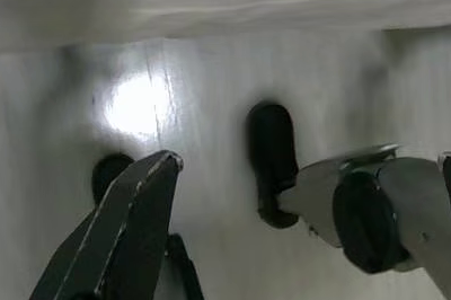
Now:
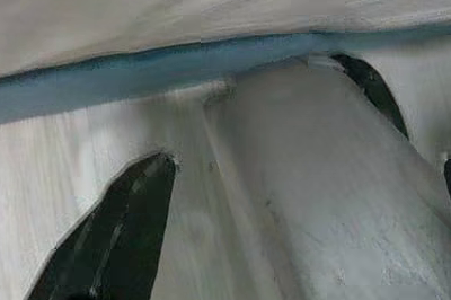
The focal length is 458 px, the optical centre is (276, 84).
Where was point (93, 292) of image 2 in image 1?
on the gripper
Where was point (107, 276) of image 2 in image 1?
on the gripper
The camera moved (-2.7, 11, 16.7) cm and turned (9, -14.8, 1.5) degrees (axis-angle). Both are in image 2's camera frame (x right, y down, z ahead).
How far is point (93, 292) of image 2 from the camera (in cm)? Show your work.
Same point in image 1: it moves with the camera, so can't triangulate
Depth ≈ 6.8 cm
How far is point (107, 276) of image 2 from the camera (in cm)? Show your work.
Same point in image 1: it moves with the camera, so can't triangulate
Depth ≈ 7.2 cm
